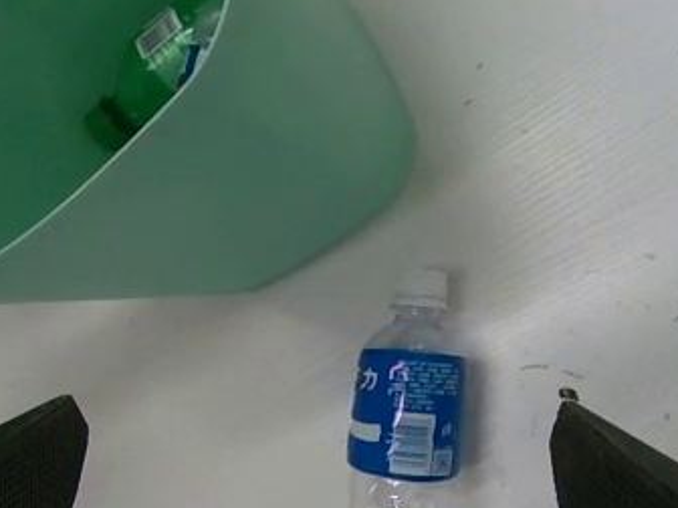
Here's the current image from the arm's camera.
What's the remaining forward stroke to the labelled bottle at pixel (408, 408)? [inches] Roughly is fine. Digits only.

6

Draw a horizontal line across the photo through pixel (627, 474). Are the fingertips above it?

yes

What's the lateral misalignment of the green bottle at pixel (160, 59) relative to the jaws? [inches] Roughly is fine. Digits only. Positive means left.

4

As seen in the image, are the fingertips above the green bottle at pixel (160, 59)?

no

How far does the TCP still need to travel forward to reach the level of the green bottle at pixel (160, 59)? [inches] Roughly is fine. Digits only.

13

